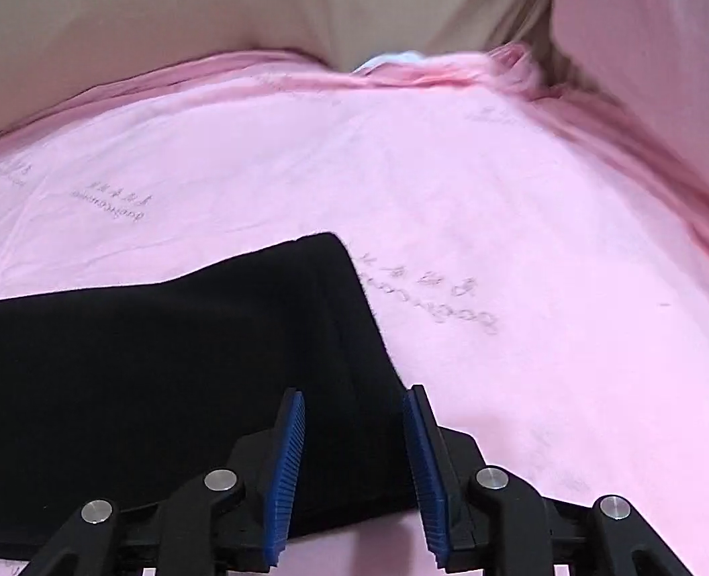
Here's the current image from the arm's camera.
The surface at 204,130 is at a depth of 33 cm.
Of the surface at 540,291 and the surface at 387,500, the one farther from the camera is the surface at 540,291.
The surface at 665,271 lies at a distance from the surface at 503,530 of about 23 cm.
Of the surface at 641,476 and the surface at 534,284, the one sitting further away is the surface at 534,284.
As the crow flies, the surface at 641,476 to the surface at 534,284 is 11 cm.
The camera is separated from the surface at 665,271 by 21 cm.
